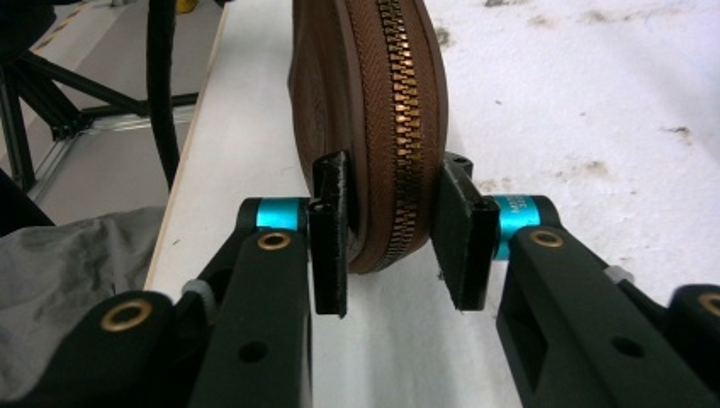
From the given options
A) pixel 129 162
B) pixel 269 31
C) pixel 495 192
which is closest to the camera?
pixel 495 192

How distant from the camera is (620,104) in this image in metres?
0.196

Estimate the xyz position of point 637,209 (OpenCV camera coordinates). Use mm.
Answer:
(117, 3, 155)

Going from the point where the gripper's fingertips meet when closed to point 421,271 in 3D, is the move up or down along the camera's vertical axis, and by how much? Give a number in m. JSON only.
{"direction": "down", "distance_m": 0.021}

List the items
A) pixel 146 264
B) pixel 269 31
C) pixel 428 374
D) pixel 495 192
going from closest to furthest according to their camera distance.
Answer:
pixel 428 374 < pixel 495 192 < pixel 146 264 < pixel 269 31

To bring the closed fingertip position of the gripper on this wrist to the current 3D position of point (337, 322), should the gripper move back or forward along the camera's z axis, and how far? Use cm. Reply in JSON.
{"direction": "forward", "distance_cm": 3.0}

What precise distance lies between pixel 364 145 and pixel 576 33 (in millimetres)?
230

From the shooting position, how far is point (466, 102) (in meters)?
0.213

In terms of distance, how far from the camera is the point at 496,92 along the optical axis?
0.707 ft

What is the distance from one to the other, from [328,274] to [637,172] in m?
0.160

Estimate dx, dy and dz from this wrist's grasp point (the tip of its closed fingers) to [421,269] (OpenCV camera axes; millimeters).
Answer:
(17, 20, 38)

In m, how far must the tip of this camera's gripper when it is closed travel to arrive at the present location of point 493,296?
0.055

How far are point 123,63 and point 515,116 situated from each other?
1.973 meters

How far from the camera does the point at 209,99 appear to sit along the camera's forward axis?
0.827ft

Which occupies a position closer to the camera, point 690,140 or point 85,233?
point 690,140

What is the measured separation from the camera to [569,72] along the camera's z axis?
0.720ft

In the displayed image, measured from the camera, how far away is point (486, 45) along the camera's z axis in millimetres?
250

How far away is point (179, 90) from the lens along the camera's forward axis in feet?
4.884

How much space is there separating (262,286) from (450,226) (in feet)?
0.165

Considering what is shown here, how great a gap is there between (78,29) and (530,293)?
8.220ft

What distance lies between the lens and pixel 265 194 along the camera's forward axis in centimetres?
18.9

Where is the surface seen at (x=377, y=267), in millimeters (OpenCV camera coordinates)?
(6, 20, 116)

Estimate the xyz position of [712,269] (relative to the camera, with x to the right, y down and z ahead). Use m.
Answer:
(0.130, 0.024, 0.135)

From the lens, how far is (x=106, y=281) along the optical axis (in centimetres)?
27.0

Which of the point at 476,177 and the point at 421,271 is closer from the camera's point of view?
the point at 421,271

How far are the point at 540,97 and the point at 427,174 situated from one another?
0.487 ft

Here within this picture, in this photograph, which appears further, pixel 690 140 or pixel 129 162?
pixel 129 162
